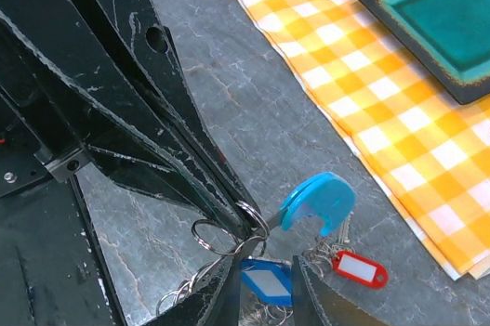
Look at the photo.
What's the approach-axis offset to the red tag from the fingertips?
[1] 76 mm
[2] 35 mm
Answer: [1]
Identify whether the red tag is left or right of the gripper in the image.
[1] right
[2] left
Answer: [1]
